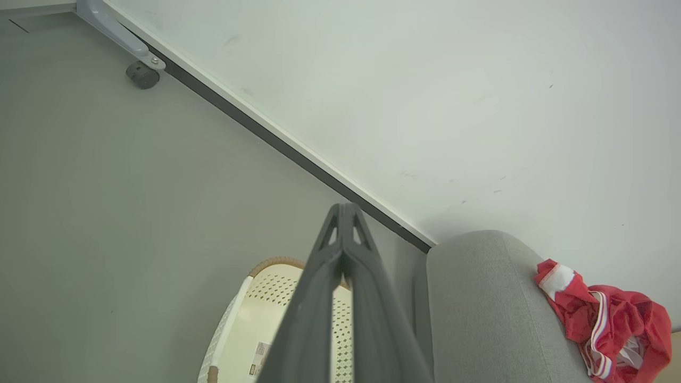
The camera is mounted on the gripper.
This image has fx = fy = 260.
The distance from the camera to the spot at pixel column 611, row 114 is 21.8 inches.
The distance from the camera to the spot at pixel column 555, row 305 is 20.3 inches.
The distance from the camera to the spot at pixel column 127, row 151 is 19.1 inches.
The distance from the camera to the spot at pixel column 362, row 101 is 24.5 inches.
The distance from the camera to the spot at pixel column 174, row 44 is 23.3 inches.
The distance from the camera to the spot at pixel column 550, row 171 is 26.3 inches.
